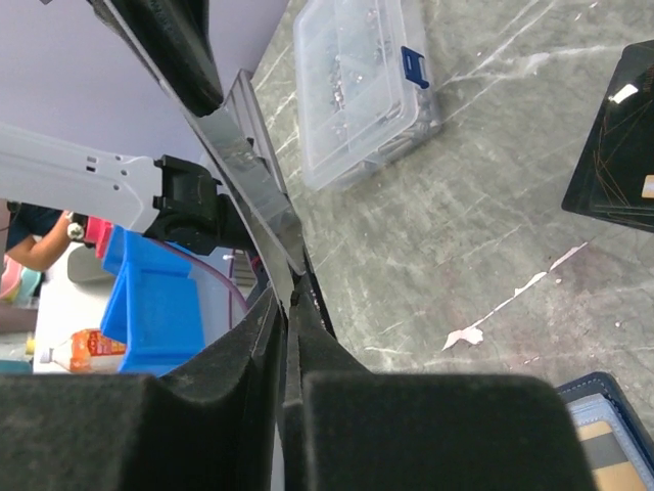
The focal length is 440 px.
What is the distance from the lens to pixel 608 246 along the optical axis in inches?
9.33

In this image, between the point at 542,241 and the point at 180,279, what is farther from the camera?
the point at 180,279

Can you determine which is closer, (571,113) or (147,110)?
(571,113)

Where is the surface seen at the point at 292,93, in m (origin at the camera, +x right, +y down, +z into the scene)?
(-0.043, -0.189, 0.549)

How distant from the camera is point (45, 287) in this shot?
2.714m

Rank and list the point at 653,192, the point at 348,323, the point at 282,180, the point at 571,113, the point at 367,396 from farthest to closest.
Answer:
the point at 282,180, the point at 348,323, the point at 571,113, the point at 653,192, the point at 367,396

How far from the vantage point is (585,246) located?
24.6cm

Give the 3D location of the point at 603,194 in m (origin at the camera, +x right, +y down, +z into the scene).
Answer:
(0.145, -0.027, 0.239)

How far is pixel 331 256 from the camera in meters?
0.436

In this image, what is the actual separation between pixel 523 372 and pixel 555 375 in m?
0.018

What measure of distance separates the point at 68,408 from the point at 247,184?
10.9 cm

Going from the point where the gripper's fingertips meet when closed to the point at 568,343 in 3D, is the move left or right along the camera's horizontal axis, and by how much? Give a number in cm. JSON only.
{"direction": "right", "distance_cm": 14.4}

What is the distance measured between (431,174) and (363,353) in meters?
0.158

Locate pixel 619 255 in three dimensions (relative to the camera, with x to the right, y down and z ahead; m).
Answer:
(0.149, 0.005, 0.232)

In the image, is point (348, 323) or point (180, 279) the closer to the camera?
point (348, 323)

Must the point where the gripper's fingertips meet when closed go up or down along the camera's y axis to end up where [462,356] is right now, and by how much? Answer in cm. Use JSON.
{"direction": "down", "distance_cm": 5.6}

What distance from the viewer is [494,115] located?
30.5 cm

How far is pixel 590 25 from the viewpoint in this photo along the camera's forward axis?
260mm

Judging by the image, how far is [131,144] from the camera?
732 millimetres

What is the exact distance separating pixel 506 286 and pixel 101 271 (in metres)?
2.965

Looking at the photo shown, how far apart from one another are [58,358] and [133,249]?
0.314 m

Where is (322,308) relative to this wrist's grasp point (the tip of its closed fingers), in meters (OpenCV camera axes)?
(0.009, 0.044, 0.288)

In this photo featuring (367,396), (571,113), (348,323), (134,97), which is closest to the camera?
(367,396)

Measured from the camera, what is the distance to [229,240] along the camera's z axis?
49.7 cm

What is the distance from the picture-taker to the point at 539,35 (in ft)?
0.936

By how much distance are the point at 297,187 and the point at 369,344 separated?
0.692 feet

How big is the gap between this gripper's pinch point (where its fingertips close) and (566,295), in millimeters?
178
